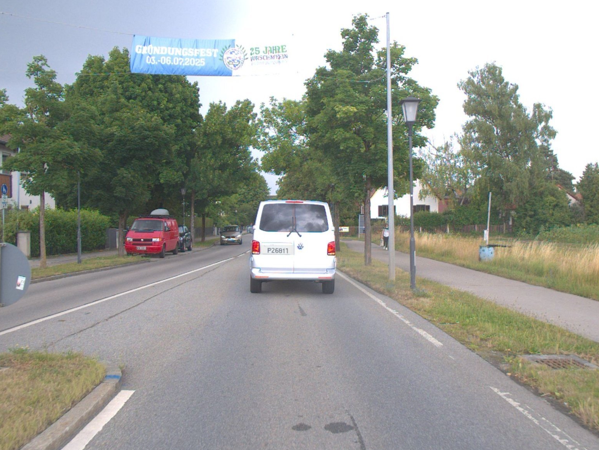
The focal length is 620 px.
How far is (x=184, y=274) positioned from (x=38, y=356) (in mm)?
12956

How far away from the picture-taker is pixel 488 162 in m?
63.9

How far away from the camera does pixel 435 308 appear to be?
11.1 metres

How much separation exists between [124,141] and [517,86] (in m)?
51.3

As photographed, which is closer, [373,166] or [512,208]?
[373,166]

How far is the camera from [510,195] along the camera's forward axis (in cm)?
6117

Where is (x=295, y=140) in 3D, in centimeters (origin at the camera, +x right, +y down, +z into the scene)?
(-23, -423, 3277)

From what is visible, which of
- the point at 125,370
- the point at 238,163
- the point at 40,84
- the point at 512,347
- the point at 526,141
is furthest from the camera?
the point at 526,141

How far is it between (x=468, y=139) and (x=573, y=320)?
180 ft

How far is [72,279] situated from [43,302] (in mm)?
6383

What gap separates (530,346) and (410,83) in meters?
15.2

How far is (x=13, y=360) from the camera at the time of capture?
20.8ft

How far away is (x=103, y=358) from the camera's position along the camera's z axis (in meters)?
6.52

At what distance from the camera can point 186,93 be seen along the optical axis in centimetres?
4440

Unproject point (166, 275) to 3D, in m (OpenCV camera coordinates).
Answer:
(-4.02, 1.46, 18.90)

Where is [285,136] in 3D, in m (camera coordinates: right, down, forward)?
(-0.72, -4.36, 32.34)

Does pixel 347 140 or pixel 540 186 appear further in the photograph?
pixel 540 186

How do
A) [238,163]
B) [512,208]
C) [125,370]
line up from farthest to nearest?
1. [512,208]
2. [238,163]
3. [125,370]

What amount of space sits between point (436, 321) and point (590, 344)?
8.28ft

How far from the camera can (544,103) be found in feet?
206

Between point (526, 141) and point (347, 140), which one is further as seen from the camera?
point (526, 141)

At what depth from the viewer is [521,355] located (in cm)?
727

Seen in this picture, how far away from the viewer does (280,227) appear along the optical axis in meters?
12.8
